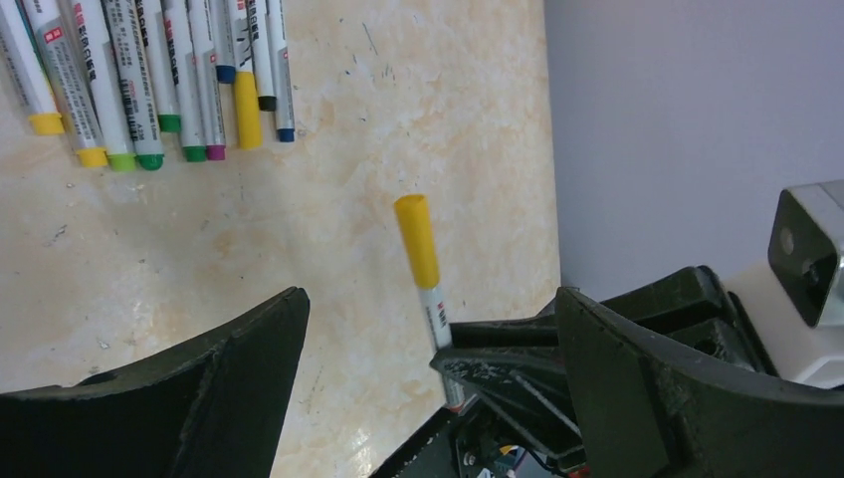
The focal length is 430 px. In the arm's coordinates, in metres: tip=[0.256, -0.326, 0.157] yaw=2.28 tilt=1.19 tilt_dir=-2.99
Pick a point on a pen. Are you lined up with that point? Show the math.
Pen: at (89, 148)
Spot straight below the gripper: (217, 279)
Gap right in the picture ≈ -0.064 m
Gap up in the picture ≈ 0.058 m
Picture right, in the arm's axes = (cos(yaw), sin(yaw)) = (cos(2.28), sin(2.28)) = (-0.651, 0.759)
Picture up, in the arm's axes = (-sin(yaw), cos(yaw)) = (-0.759, -0.651)
Move = gap right × picture right + gap up × picture up = -0.064 × (-0.651, 0.759) + 0.058 × (-0.759, -0.651) = (-0.002, -0.086) m
Goal = tip + move = (0.256, -0.326) + (-0.002, -0.086) = (0.254, -0.412) m
Distance to move = √((-0.002)² + (-0.086)²) = 0.086 m
Lined up (within 0.02 m)? 0.086 ≥ 0.02, so no
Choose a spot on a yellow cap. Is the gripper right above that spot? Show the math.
Yellow cap: at (411, 204)
Spot straight below the gripper: (217, 279)
Gap right in the picture ≈ 0.000 m
Gap up in the picture ≈ 0.032 m
Picture right, in the arm's axes = (cos(yaw), sin(yaw)) = (cos(2.28), sin(2.28)) = (-0.651, 0.759)
Picture up, in the arm's axes = (-sin(yaw), cos(yaw)) = (-0.759, -0.651)
Move = gap right × picture right + gap up × picture up = 0.000 × (-0.651, 0.759) + 0.032 × (-0.759, -0.651) = (-0.024, -0.021) m
Goal = tip + move = (0.256, -0.326) + (-0.024, -0.021) = (0.232, -0.347) m
Distance to move = √((-0.024)² + (-0.021)²) = 0.032 m
Lined up (within 0.02 m)? 0.032 ≥ 0.02, so no
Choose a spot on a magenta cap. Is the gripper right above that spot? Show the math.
Magenta cap: at (215, 151)
Spot straight below the gripper: (217, 279)
Gap right in the picture ≈ -0.008 m
Gap up in the picture ≈ 0.067 m
Picture right, in the arm's axes = (cos(yaw), sin(yaw)) = (cos(2.28), sin(2.28)) = (-0.651, 0.759)
Picture up, in the arm's axes = (-sin(yaw), cos(yaw)) = (-0.759, -0.651)
Move = gap right × picture right + gap up × picture up = -0.008 × (-0.651, 0.759) + 0.067 × (-0.759, -0.651) = (-0.046, -0.050) m
Goal = tip + move = (0.256, -0.326) + (-0.046, -0.050) = (0.210, -0.376) m
Distance to move = √((-0.046)² + (-0.050)²) = 0.068 m
Lined up (within 0.02 m)? 0.068 ≥ 0.02, so no
